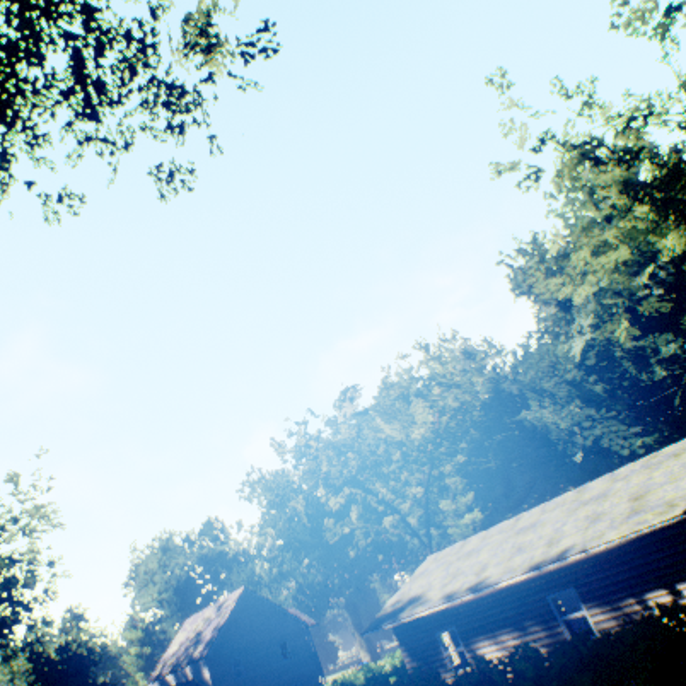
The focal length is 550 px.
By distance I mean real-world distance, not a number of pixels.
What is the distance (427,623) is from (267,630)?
28335mm

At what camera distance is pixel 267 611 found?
44719 millimetres

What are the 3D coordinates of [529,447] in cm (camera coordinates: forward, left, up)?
(7348, -2454, -1438)

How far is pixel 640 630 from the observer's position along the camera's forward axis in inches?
335

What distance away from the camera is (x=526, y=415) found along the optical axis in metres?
67.3

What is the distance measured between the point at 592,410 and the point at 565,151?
44096 millimetres

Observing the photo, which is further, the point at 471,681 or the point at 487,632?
the point at 487,632

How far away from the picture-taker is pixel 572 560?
17536 millimetres

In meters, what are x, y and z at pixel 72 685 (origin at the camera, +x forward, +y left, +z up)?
(19.30, 10.81, -13.69)

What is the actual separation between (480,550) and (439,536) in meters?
56.6

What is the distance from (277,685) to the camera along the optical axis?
41.2m

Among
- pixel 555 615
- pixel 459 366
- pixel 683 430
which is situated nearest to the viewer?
pixel 555 615

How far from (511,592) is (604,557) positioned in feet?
11.6

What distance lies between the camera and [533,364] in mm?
56848

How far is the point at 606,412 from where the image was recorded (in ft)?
196

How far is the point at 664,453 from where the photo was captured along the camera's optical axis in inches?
801

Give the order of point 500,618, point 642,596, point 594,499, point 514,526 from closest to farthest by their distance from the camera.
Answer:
point 642,596 → point 500,618 → point 594,499 → point 514,526

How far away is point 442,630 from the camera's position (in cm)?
2028

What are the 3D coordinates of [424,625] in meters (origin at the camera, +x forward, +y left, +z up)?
(20.86, -3.26, -11.38)

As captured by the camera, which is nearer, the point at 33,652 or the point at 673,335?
the point at 33,652

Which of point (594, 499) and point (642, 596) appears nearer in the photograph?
point (642, 596)

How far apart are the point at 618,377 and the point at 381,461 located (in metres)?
28.9

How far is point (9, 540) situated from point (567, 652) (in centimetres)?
4369
